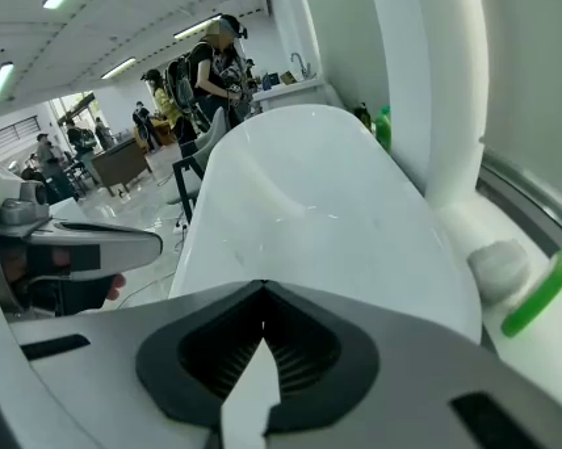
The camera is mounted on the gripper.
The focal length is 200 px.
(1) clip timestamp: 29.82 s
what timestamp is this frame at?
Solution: 29.82 s
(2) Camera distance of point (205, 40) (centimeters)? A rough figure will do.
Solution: approx. 98 centimeters
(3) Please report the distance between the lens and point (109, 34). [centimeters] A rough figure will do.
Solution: approx. 161 centimeters
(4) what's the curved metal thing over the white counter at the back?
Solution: a faucet
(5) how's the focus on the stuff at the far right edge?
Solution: soft and blurry
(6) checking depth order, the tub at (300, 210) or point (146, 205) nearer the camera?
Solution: the tub at (300, 210)
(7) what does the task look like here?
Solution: probably cleaning or scrubbing a bathtub
